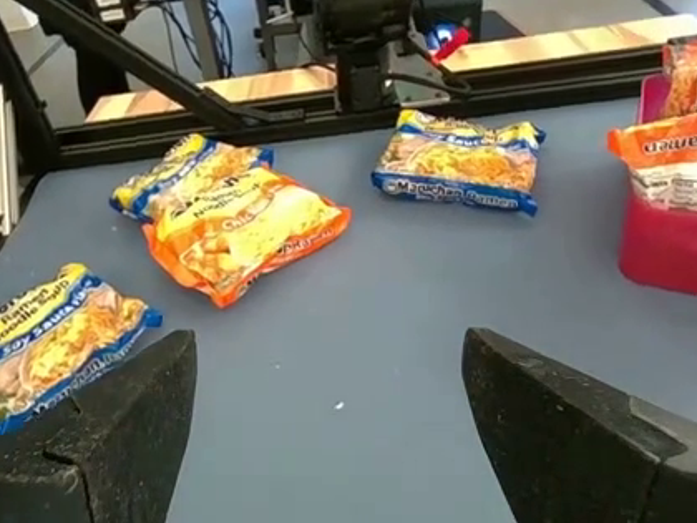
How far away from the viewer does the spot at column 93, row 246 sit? Maybe 46.9 cm.
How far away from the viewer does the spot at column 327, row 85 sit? Maybe 65.5 cm.
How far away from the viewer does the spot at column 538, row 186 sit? Maybe 47.5 cm.
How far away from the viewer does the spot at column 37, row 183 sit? Maybe 56.6 cm.
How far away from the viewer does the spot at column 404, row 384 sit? Maybe 34.0 cm.
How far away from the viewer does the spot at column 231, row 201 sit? Maybe 43.5 cm.
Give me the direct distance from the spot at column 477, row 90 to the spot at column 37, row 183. About 47.8 cm, straight-line.
